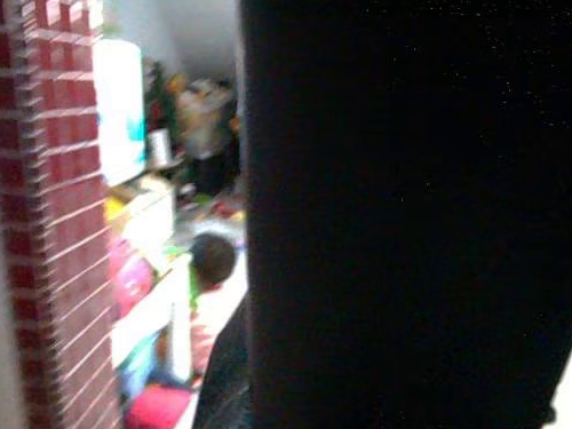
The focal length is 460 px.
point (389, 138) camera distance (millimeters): 61
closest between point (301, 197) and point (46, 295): point (301, 197)
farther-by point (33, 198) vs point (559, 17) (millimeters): 555
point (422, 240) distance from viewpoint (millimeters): 63
